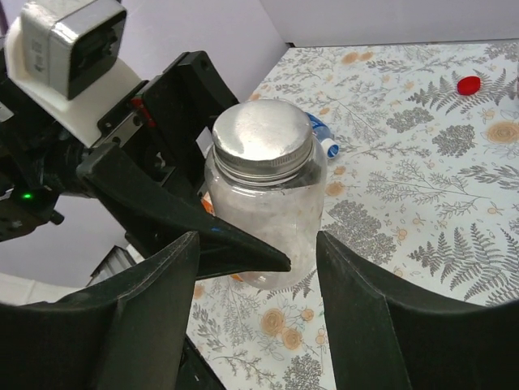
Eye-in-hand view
pointing line of jaws within 0.012 metres of the silver cap near (262, 137)
(yes/no) Answer: no
Sideways distance, fingertips to the blue bottle near (327, 138)? Round it. Answer: For the blue bottle near (327, 138): 0.12 metres to the right.
How far does the arm still need to advance before the fingertips are even with the silver cap near (262, 137)? Round it. Answer: About 0.05 metres.
